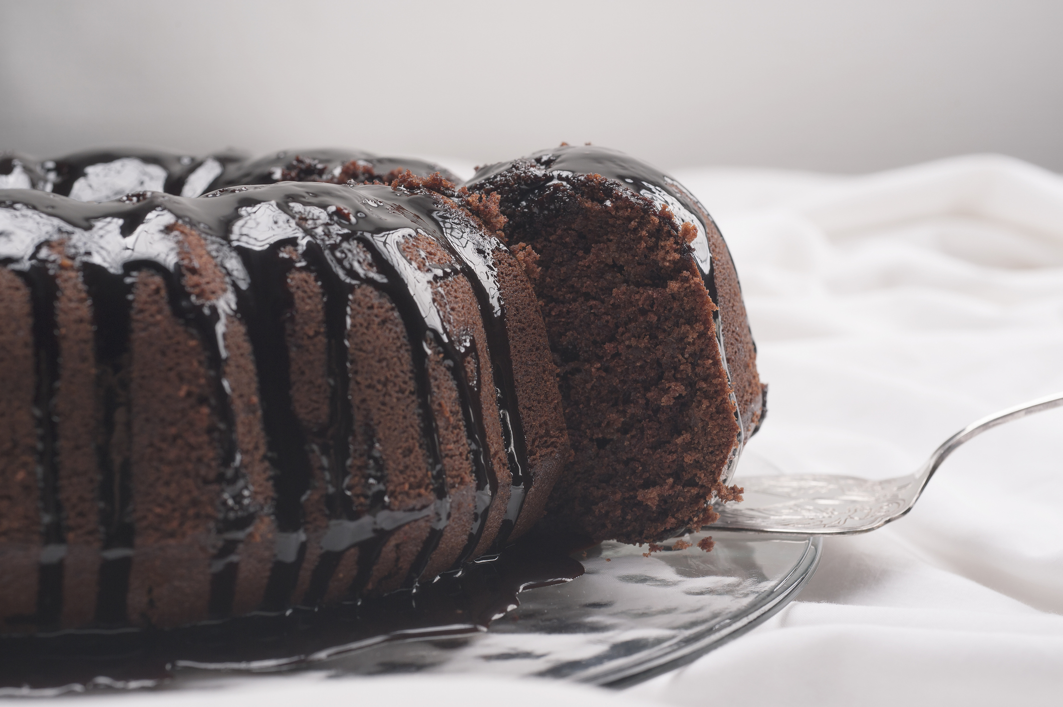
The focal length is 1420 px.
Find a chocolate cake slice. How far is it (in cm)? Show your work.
Position in the image: (631, 337)
Edges: (587, 145), (680, 528)
Span in the image = √((680 − 587)² + (528 − 145)²) = 394 px
Actual span ≈ 8.5 cm
Depth = focal length × actual span / span in the image = 1420 × 8.5 / 394 = 30.6 cm
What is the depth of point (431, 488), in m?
0.270
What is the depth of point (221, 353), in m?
0.253
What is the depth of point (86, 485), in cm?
24.8
